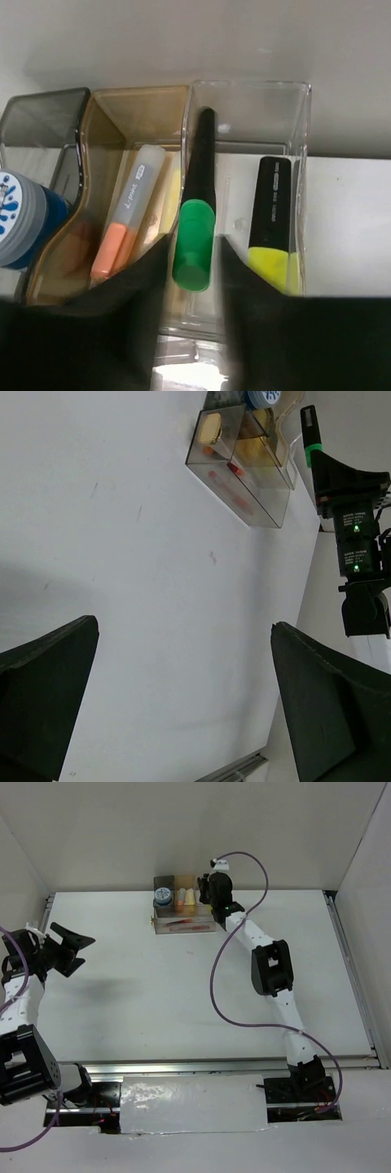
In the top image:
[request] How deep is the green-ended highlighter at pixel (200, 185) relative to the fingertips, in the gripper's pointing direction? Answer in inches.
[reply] The green-ended highlighter at pixel (200, 185): 0.9 in.
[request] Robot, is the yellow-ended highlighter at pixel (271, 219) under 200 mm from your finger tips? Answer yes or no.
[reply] yes
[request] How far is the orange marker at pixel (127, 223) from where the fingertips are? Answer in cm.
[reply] 11.7 cm from the fingertips.
